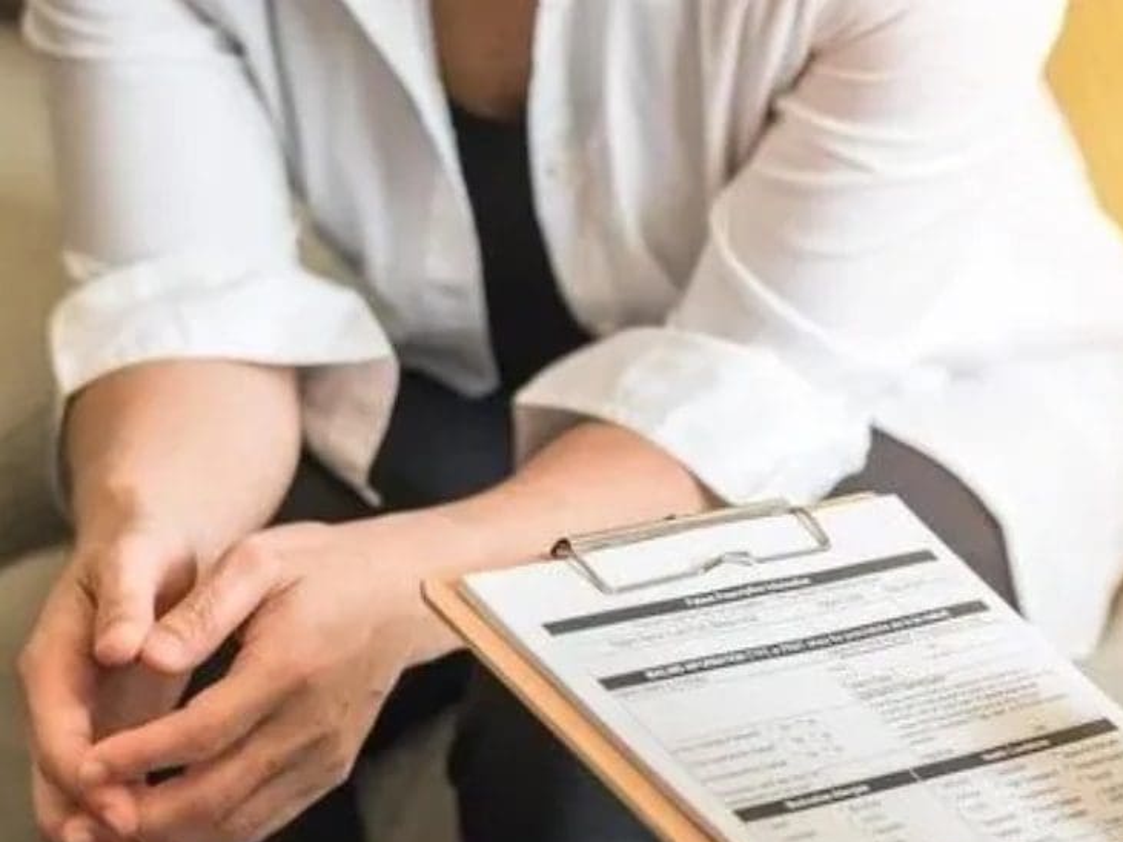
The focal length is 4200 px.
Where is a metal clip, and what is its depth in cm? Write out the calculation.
Position in the image: (689, 524)
Edge pixels: (556, 558), (821, 527)
Span in pixels = √((821 - 556)² + (558 - 527)²) = 267 px
Real span ≈ 9.5 cm
Distance = focal length × real span / span in pixels = 4200 × 9.5 / 267 = 149.4 cm
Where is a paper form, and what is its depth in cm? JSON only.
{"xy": [914, 787], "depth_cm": 137.1}
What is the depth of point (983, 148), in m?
1.663
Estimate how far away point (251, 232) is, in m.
1.742
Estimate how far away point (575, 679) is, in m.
1.391
